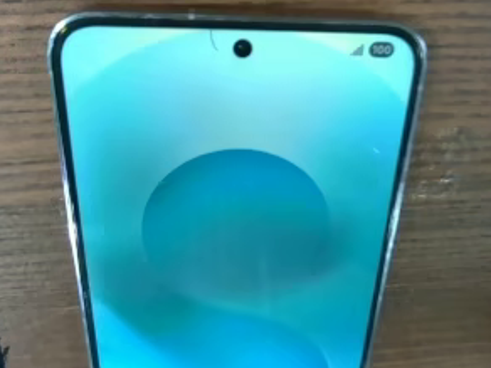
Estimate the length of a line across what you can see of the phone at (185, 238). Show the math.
True size ≈ 7.3 cm
Opposite edges: (71, 238), (392, 238)
Apparent size = 392 - 71 = 321 px
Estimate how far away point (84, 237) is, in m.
0.119
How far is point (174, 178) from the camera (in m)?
0.113
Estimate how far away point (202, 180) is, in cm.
11.4
